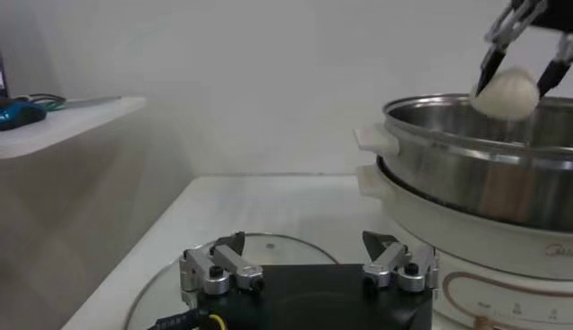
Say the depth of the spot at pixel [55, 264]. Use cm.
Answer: approx. 89.7 centimetres
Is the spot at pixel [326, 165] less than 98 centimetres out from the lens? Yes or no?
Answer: yes
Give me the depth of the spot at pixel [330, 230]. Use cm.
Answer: approx. 51.8 centimetres
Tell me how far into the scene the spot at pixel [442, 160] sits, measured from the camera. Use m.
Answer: approx. 0.282 metres
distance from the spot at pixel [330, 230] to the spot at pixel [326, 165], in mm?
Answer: approx. 239 millimetres
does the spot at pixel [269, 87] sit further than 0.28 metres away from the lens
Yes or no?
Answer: yes
